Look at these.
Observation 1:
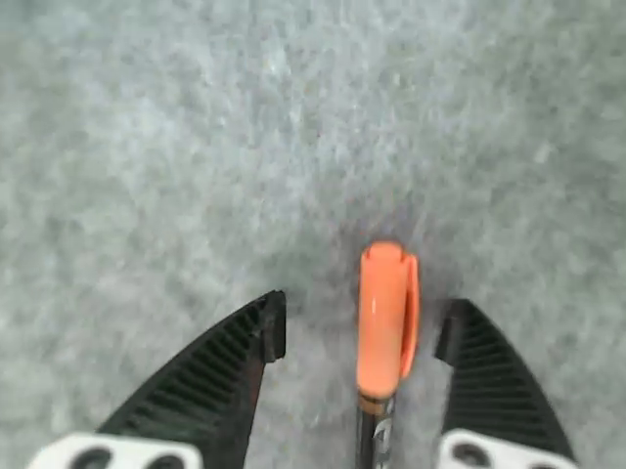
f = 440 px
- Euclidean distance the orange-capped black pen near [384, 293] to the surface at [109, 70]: 3.8 in
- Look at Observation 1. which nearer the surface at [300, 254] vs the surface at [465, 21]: The surface at [465, 21]
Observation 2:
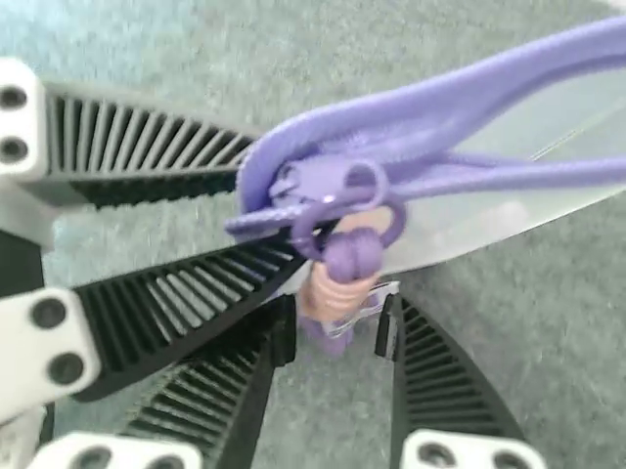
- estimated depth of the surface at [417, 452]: 2.9 in
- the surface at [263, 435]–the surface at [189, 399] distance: 7.3 in
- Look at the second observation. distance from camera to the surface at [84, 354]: 3.5 in
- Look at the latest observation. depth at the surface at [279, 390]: 10.5 in
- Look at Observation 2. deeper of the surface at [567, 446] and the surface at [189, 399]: The surface at [567, 446]
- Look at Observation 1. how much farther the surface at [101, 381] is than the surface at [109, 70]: 1.3 in
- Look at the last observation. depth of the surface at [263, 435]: 10.2 in
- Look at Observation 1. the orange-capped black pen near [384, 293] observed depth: 4.9 in
